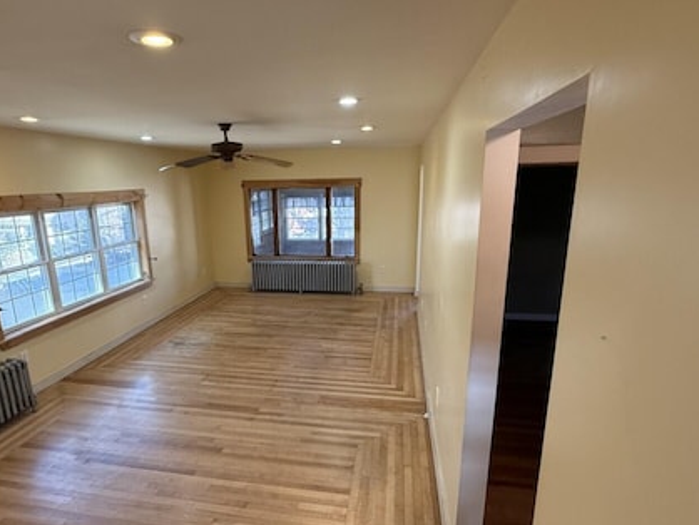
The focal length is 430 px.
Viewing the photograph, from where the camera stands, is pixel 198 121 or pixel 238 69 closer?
pixel 238 69

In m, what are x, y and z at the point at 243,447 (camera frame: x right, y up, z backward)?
(-0.83, -1.43, -3.13)

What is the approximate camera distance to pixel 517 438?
3304 millimetres

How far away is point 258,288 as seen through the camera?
7.50 meters

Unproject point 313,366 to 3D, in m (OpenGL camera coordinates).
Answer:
(-0.41, -1.15, -4.53)

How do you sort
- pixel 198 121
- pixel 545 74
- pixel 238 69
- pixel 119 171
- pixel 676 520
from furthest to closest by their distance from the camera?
pixel 119 171 > pixel 198 121 > pixel 238 69 > pixel 545 74 > pixel 676 520

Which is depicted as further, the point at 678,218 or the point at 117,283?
the point at 117,283

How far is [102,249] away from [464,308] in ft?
15.1

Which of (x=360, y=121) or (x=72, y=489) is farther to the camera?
(x=360, y=121)

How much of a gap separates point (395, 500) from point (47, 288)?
3.90m

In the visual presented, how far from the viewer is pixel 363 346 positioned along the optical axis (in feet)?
16.7

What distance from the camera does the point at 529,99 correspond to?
48.2 inches

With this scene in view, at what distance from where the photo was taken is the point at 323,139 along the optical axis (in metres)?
5.45

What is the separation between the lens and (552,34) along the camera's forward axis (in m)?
1.07

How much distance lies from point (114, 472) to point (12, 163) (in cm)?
287

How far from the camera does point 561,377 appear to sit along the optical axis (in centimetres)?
99

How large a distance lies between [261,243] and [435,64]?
6.01 m

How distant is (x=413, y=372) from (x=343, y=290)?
9.81 feet

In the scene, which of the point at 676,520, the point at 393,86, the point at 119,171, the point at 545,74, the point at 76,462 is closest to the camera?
the point at 676,520

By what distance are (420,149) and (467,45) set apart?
16.7ft

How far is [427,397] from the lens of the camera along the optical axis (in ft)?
12.5

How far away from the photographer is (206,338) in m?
5.32

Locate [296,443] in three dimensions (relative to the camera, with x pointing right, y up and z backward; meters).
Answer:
(-0.43, -1.42, -3.20)
